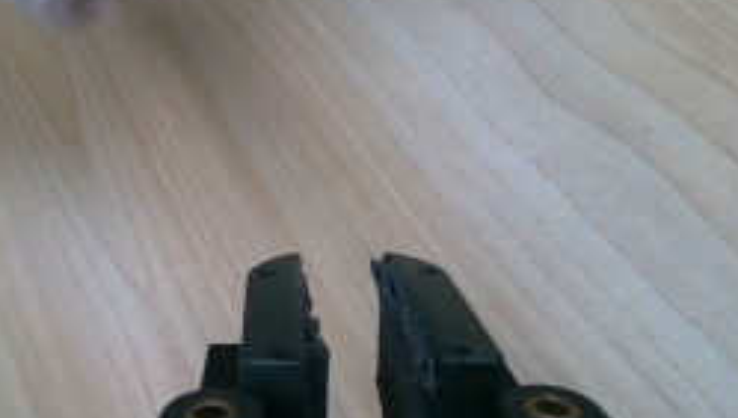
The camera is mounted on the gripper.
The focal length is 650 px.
Relative to the camera, the spot at pixel 706,297 sits at a depth of 0.142 m.
In camera coordinates, the spot at pixel 644,90 has a depth of 0.162 m.
By my estimate, the spot at pixel 1,280 is 0.156 m from the camera.
Between the spot at pixel 484,398 and the spot at pixel 674,256, the one lying at greater depth is the spot at pixel 674,256.
For the spot at pixel 75,404 versus the spot at pixel 277,401, closer to the camera is the spot at pixel 277,401.
The straight-line distance between the spot at pixel 674,256 and the spot at pixel 644,90 is 0.041 m.
